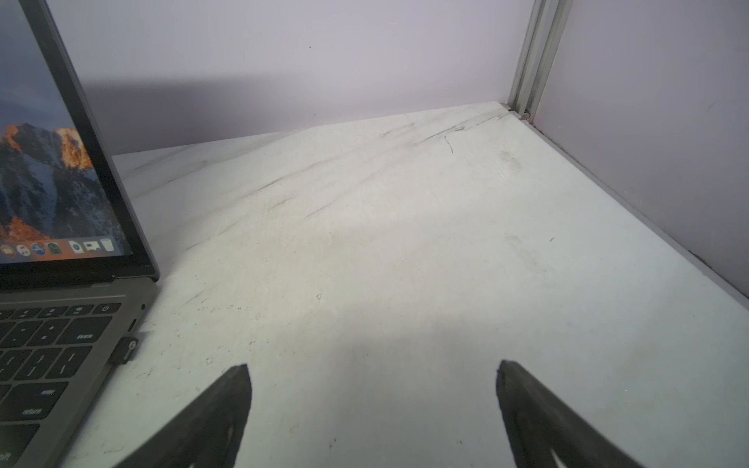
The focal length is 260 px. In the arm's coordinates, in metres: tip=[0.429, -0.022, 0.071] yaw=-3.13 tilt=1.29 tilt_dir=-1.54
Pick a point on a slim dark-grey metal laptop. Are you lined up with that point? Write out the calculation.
Slim dark-grey metal laptop: pixel (79, 273)
Going straight down, the gripper lands at: (378, 424)
Offset right in the picture ≈ -0.218 m
Offset up in the picture ≈ 0.083 m
Picture right, in the arm's axes = (cos(yaw), sin(yaw)) = (cos(-3.13), sin(-3.13)) = (-1.000, -0.012)
Picture up, in the arm's axes = (-sin(yaw), cos(yaw)) = (0.012, -1.000)
Move = offset right · picture right + offset up · picture up = -0.218 · (-1.000, -0.012) + 0.083 · (0.012, -1.000) = (0.219, -0.080) m
Target = tip + move = (0.429, -0.022) + (0.219, -0.080) = (0.648, -0.102) m
Distance to move = √(0.219² + (-0.080)²) = 0.233 m
Lined up (within 0.02 m)? 0.233 ≥ 0.02, so no
